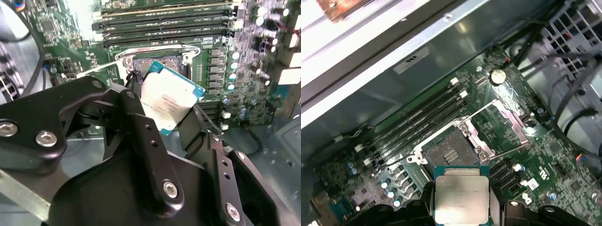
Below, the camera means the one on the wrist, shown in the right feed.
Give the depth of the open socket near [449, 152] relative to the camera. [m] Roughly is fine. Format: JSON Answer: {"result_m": 0.25}
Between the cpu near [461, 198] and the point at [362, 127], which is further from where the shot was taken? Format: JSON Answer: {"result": "point at [362, 127]"}
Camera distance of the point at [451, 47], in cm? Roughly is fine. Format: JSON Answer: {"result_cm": 17}
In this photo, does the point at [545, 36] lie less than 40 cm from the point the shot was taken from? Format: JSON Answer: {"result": true}
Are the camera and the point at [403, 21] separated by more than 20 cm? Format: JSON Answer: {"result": false}
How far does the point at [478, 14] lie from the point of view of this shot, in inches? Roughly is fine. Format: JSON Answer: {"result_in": 5}
